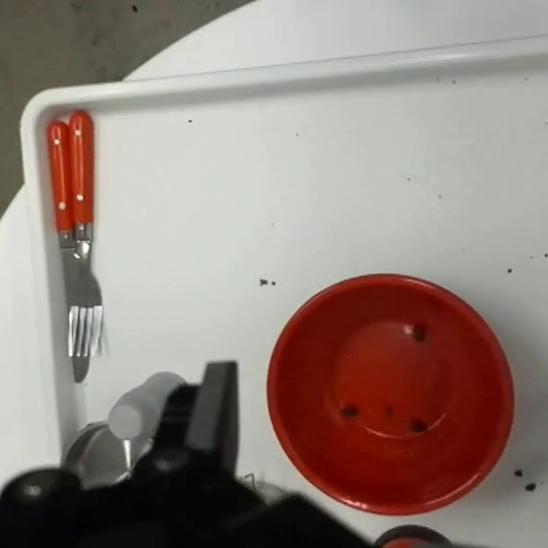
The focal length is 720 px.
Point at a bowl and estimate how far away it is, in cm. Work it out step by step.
Pixel: (390, 394)
Edge pixels: (268, 395), (513, 395)
Size in the image = 513 − 268 = 245 px
Actual size ≈ 16.7 cm
Distance = focal length × actual size ÷ size in the image = 720 × 16.7 ÷ 245 = 49.1 cm
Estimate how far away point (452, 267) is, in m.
0.519
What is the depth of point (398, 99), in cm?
51.1
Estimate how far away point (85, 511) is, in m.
0.105
